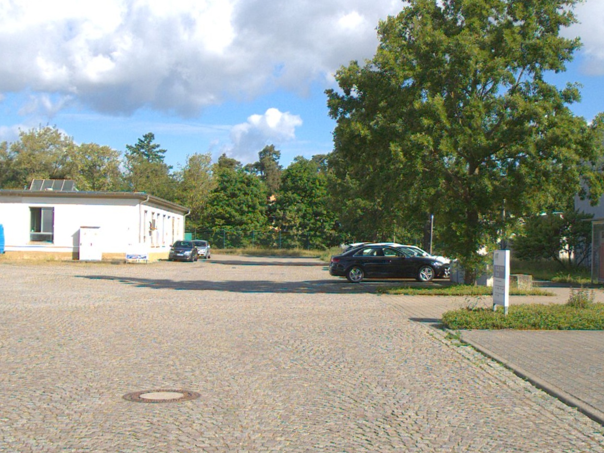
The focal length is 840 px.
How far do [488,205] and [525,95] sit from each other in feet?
11.2

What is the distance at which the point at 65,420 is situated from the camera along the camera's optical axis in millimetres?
7313

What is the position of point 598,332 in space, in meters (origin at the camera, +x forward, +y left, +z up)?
(14.69, -5.18, -1.78)

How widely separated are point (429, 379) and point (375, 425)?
8.36ft

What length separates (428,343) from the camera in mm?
13198

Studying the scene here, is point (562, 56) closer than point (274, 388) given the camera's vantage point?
No

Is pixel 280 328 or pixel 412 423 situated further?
pixel 280 328

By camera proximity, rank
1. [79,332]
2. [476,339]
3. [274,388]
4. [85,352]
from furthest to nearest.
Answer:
[79,332], [476,339], [85,352], [274,388]

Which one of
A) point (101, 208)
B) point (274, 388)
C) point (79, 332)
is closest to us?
point (274, 388)

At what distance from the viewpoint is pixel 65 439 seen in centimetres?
660

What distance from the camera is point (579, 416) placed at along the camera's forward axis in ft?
25.3

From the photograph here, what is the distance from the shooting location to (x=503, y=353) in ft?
39.0

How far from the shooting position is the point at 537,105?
23.2m

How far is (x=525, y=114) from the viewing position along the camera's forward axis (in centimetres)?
2309

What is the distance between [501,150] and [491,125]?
5.82 ft

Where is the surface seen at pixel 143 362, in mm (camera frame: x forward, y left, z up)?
(11069, 2081, -1707)

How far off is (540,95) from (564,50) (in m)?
1.48

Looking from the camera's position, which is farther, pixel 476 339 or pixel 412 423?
pixel 476 339

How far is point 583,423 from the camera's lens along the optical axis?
7.42 metres

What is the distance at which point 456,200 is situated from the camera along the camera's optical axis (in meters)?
26.8

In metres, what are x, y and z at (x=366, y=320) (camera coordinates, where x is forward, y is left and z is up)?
(17.14, -1.33, -1.82)

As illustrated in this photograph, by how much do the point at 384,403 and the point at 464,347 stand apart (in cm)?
484

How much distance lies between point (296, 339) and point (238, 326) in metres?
2.42
